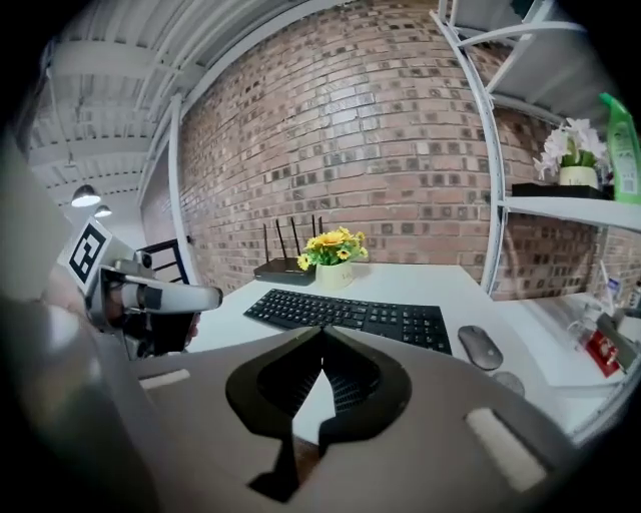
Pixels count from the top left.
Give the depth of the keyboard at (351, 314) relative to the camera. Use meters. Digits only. 0.294
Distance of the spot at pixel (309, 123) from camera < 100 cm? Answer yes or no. yes
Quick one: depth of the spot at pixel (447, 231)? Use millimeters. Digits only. 477
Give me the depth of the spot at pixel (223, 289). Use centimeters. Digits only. 126.9
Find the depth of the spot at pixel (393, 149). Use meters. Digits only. 0.477
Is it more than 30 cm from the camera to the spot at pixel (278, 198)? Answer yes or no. yes
